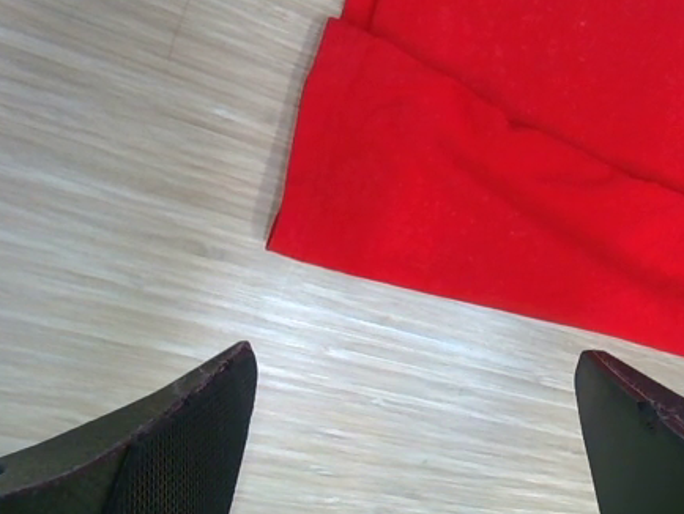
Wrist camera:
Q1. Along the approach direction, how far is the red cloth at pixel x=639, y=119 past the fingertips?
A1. The fingertips would come level with the red cloth at pixel x=639, y=119 after a forward move of 202 mm.

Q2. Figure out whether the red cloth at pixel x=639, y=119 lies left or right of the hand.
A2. To line up with the red cloth at pixel x=639, y=119, the gripper must shift right.

